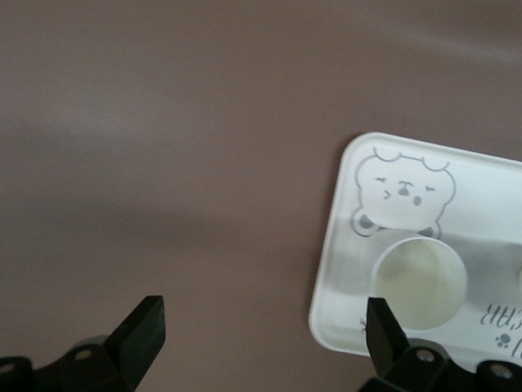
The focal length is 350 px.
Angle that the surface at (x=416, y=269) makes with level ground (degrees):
6
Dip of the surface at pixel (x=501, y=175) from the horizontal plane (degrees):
1
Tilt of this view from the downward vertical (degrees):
6
